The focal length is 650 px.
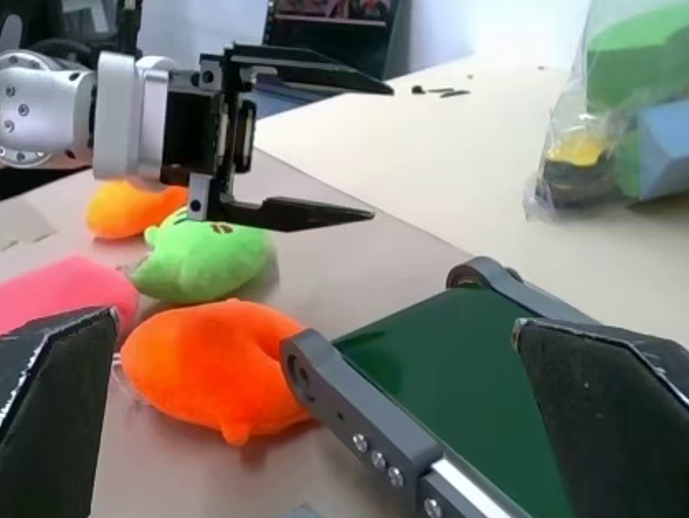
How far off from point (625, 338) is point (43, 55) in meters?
0.349

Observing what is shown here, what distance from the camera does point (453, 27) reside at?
87.6 centimetres

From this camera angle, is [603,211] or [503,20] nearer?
[603,211]

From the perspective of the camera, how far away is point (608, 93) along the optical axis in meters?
0.480

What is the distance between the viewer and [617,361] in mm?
79

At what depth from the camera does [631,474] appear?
7.6cm

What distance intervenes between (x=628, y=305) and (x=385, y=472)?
0.223 meters

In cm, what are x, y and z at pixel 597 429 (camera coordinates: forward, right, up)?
(8.3, 3.1, -2.1)

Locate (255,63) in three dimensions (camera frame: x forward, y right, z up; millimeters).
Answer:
(313, -43, 92)

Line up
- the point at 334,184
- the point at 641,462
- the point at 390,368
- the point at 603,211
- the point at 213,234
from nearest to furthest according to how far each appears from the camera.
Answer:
the point at 641,462, the point at 390,368, the point at 213,234, the point at 603,211, the point at 334,184

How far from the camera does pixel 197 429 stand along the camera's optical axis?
332 mm

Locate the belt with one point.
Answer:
(478, 386)

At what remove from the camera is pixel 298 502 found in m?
0.288

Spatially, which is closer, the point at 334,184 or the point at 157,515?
the point at 157,515

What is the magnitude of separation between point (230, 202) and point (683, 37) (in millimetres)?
325

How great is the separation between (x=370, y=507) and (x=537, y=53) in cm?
65.3

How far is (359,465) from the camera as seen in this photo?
30.7 centimetres

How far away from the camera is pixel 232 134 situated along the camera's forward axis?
1.072 feet
